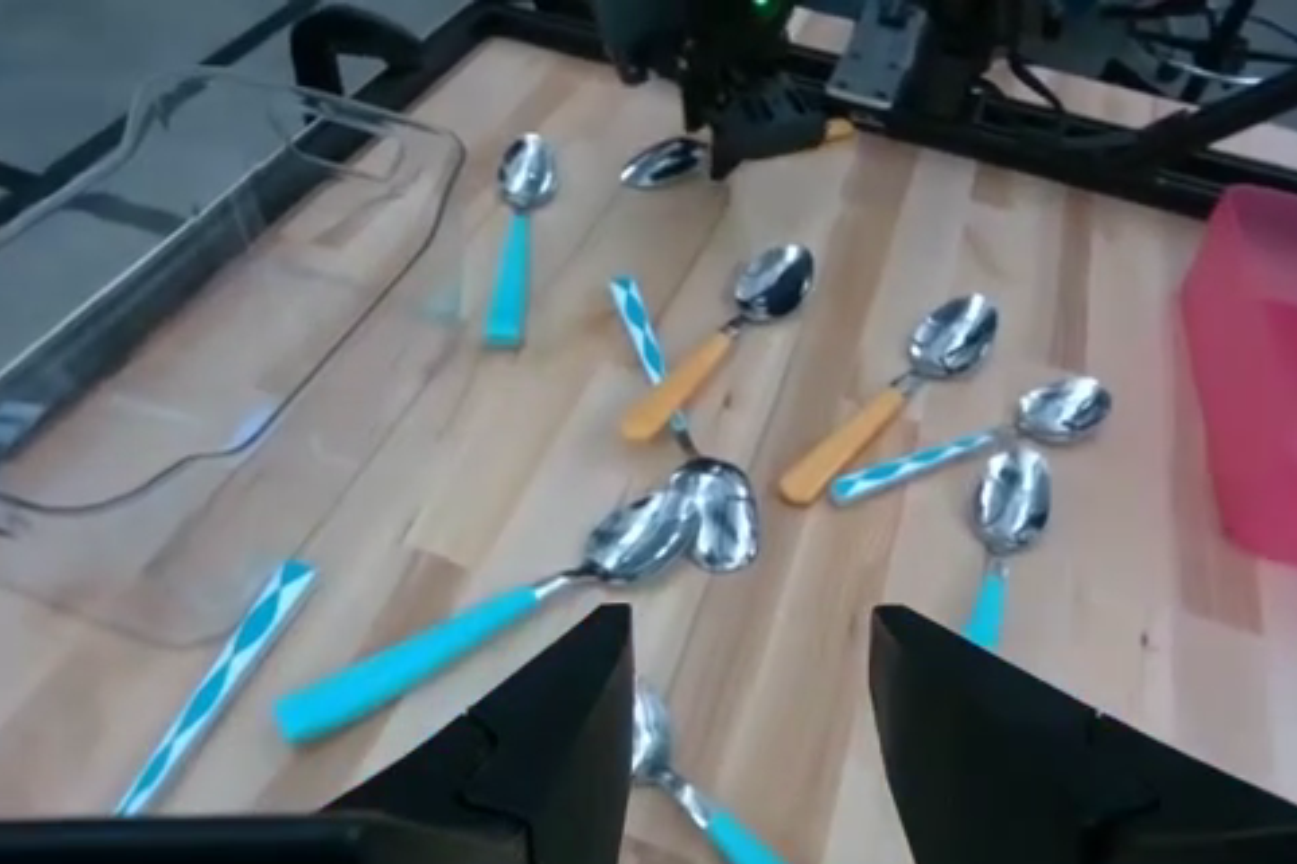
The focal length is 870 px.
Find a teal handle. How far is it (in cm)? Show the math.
Pixel: (351, 695)
Edge pixels: (282, 726), (537, 605)
Span in pixels = sqrt((537 - 282)^2 + (726 - 605)^2) = 282 px
Physical span ≈ 10.8 cm
Depth = focal length * physical span / span in pixels = 870 * 10.8 / 282 = 33.3 cm
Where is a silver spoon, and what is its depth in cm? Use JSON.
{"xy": [1069, 405], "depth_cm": 47.3}
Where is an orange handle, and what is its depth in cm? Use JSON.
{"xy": [835, 453], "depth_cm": 44.5}
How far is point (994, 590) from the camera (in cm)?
40.2
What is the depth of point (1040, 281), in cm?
56.6
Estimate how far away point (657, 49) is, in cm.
49.2
